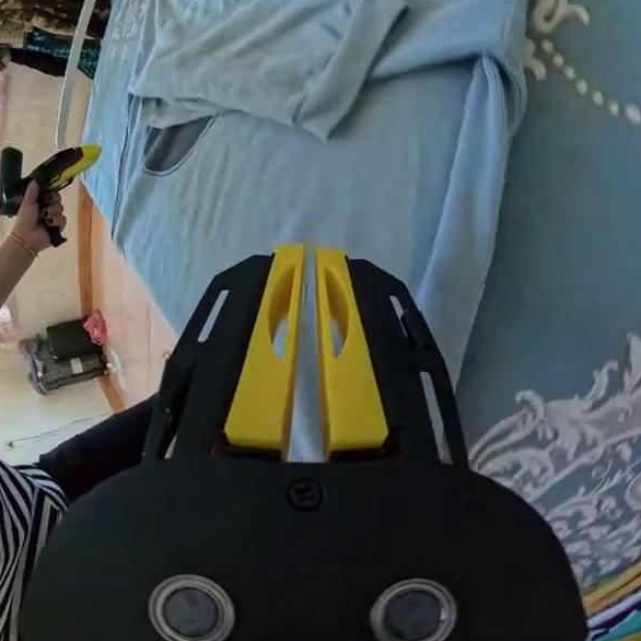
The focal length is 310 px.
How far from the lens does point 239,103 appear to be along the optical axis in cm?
24.6

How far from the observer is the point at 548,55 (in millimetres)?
112

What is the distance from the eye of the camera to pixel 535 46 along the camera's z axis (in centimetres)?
11.4

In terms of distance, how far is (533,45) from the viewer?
11.4 cm

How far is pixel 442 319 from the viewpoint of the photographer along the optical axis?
196mm
